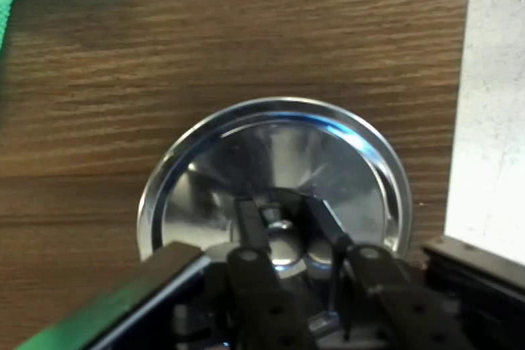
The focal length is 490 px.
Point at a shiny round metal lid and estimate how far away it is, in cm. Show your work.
Location: (291, 143)
Opposite edges: (149, 178), (406, 176)
Size in pixels = sqrt((406 - 149)**2 + (178 - 176)**2) = 257 px
True size ~ 10.0 cm
Distance = focal length * true size / size in pixels = 490 * 10.0 / 257 = 19.1 cm
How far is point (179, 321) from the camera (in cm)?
10.6
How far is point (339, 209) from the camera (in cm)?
19.3
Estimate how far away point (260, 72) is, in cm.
18.9
